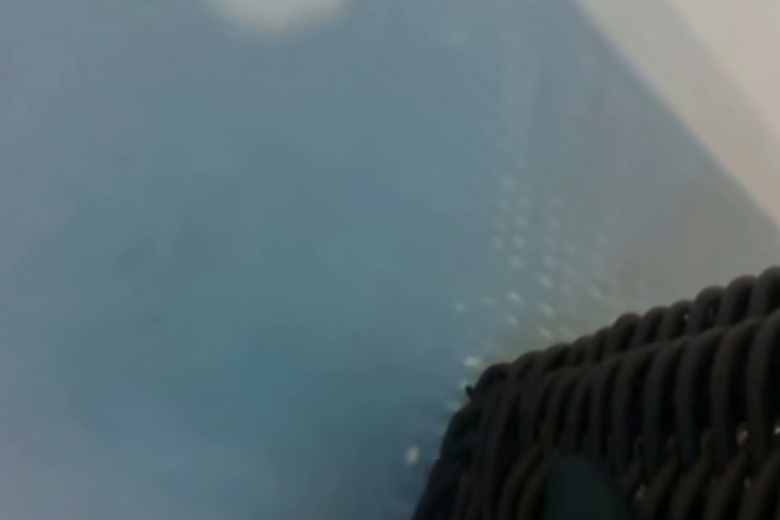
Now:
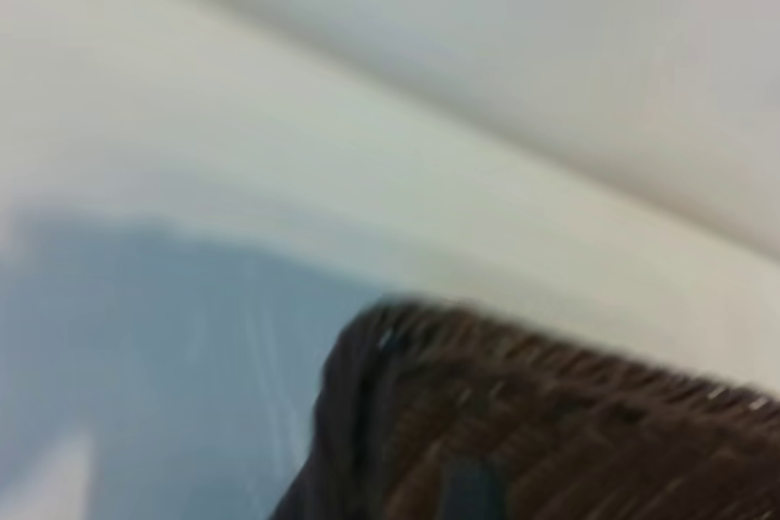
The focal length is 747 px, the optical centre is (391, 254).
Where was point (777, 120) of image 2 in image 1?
out of view
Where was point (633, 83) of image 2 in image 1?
out of view
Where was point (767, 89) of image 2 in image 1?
out of view
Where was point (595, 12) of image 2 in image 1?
out of view
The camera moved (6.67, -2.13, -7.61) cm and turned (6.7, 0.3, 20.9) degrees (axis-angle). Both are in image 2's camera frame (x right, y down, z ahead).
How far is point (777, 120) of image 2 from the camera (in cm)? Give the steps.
Same point in image 1: out of view, so can't triangulate
Depth ~ 49.1 cm
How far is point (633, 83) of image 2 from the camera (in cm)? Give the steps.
Same point in image 1: out of view, so can't triangulate
Depth ~ 46.4 cm
